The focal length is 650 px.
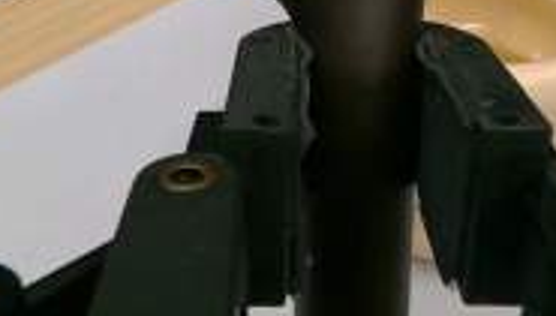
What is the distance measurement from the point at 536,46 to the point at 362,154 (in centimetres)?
18.1

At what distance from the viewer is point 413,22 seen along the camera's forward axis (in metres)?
0.099

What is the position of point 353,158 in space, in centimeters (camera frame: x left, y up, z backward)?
(-1.2, 0.0, -10.1)

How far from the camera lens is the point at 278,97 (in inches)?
3.34

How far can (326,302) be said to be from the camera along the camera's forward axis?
107 millimetres

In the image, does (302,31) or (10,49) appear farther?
(10,49)

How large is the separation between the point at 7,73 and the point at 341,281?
297mm

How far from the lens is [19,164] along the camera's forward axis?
0.289 meters

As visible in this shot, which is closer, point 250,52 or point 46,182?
point 250,52

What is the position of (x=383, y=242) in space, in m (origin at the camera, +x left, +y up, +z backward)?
(-0.017, -0.013, -0.105)

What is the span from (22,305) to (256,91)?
3.7cm

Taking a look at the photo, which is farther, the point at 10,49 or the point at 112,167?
the point at 10,49

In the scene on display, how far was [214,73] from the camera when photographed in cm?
31.4

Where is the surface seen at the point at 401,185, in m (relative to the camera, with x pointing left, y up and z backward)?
(-0.020, -0.004, -0.104)

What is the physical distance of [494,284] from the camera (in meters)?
0.085

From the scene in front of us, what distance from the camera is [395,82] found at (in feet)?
0.327

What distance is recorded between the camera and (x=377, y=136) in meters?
0.101

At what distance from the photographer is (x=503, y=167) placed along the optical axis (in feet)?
0.257

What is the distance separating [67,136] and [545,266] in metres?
0.254

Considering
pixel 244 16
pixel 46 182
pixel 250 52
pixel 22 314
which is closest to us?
pixel 22 314

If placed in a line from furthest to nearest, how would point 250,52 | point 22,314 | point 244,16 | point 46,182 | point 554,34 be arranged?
point 244,16 → point 46,182 → point 554,34 → point 250,52 → point 22,314

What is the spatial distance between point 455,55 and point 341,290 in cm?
4.1
